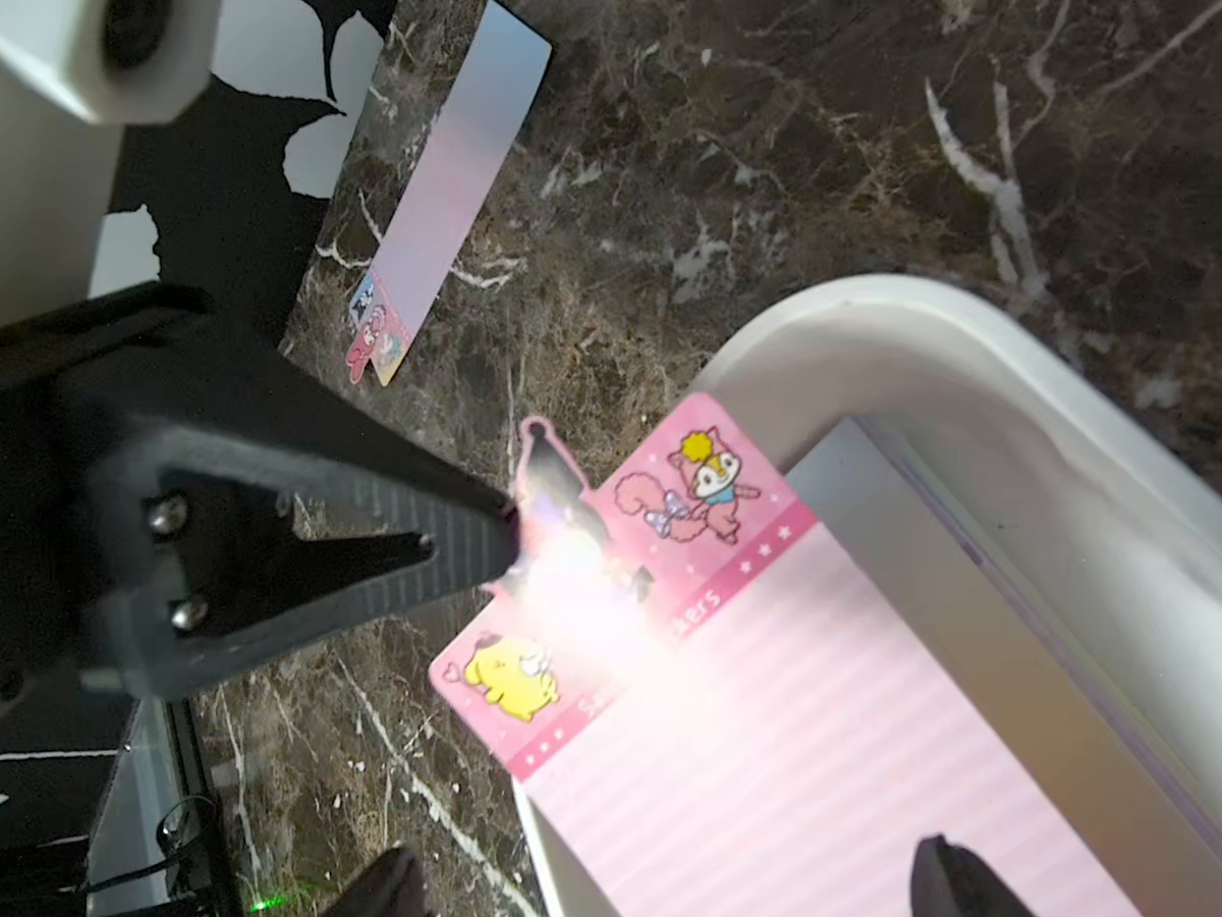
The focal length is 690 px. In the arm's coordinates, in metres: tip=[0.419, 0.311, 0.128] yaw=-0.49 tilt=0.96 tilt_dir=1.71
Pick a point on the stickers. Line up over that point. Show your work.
Stickers: at (810, 807)
Going straight down, the gripper lands at: (867, 810)
Error right in the image: about -0.011 m
Error up in the image: about 0.000 m
Image right, in the arm's axes = (cos(yaw), sin(yaw)) = (cos(-0.49), sin(-0.49)) = (0.882, -0.471)
Image up, in the arm's axes = (-sin(yaw), cos(yaw)) = (0.471, 0.882)
Move = error right * image right + error up * image up = -0.011 * (0.882, -0.471) + 0.000 * (0.471, 0.882) = (-0.010, 0.005) m
New position = tip + move = (0.419, 0.311) + (-0.010, 0.005) = (0.409, 0.316) m
Length of the move = sqrt((-0.010)^2 + 0.005^2) = 0.011 m
Lined up already (within 0.02 m)? 0.011 < 0.02, so yes
